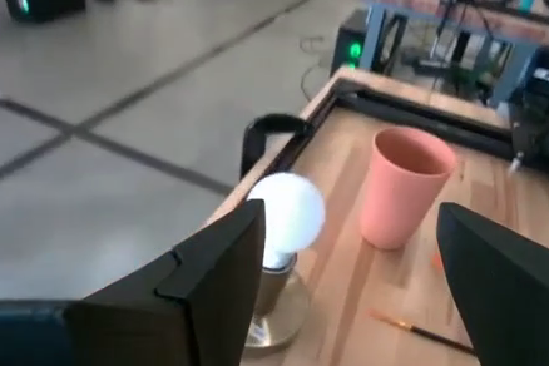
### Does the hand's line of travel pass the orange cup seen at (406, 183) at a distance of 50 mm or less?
No

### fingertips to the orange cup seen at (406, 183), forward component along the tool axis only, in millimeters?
259 mm

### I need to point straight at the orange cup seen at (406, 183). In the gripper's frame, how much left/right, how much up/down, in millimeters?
Right 74 mm / down 101 mm

